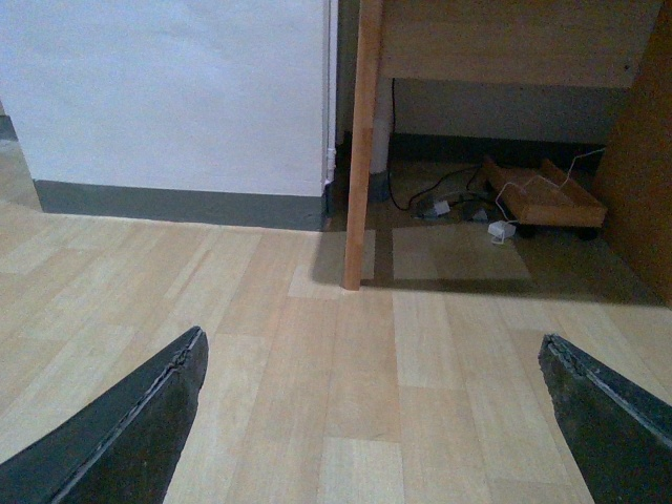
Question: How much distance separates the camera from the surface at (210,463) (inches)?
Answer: About 24.4 inches.

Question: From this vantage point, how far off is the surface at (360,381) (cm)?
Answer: About 76.5 centimeters.

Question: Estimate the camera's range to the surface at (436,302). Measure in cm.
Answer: About 96.8 centimeters.

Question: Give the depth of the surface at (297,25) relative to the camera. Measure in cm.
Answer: About 93.7 centimeters.

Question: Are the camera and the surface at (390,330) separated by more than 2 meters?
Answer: No.

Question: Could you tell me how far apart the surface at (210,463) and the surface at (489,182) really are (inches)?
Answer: About 50.6 inches.

